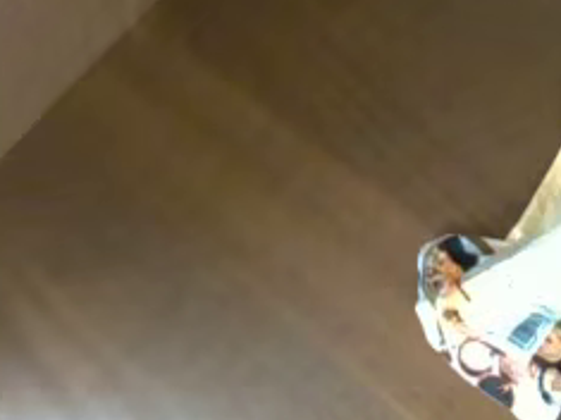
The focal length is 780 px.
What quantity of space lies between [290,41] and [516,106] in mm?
177

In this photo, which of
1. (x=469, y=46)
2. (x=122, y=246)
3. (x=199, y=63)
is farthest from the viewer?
(x=199, y=63)

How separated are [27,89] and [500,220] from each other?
0.355 metres

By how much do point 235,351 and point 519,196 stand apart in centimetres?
20.0

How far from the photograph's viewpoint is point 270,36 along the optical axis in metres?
0.583

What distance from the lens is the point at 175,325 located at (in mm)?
519

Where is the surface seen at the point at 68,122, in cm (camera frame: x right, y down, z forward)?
(-15.1, -6.4, 62.0)

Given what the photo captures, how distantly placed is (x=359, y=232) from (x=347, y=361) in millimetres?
82

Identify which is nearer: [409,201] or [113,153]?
[409,201]

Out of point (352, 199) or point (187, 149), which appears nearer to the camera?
point (352, 199)

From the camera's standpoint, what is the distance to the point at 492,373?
0.401m

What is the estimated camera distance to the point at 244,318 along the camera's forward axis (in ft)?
1.648

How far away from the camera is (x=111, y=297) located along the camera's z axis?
1.792 feet

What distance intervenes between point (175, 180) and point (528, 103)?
0.247 meters

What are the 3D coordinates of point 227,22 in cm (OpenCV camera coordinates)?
(-3.6, -14.0, 60.3)

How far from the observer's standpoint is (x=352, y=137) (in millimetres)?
525

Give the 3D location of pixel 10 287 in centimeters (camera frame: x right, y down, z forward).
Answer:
(-17.7, 5.2, 57.9)

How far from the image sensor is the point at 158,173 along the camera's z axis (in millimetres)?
572

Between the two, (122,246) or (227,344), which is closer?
(227,344)

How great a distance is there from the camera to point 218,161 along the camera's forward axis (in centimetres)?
55.7

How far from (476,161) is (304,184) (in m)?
0.115

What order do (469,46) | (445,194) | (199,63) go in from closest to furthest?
(445,194) → (469,46) → (199,63)

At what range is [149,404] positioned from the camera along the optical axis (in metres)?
0.505
